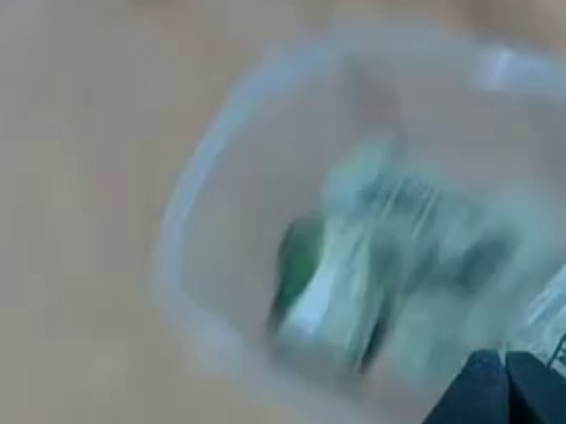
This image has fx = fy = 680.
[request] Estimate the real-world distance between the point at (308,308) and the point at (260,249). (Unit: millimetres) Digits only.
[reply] 29
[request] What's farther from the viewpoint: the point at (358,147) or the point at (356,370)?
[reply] point at (358,147)
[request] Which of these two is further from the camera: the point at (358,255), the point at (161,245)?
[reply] point at (161,245)
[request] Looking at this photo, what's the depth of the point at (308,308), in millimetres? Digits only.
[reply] 197
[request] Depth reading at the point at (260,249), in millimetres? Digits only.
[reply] 217
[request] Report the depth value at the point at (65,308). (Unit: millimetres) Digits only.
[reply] 231
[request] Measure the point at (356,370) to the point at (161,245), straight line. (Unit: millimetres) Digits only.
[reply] 78
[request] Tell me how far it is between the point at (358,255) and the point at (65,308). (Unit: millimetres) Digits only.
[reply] 96
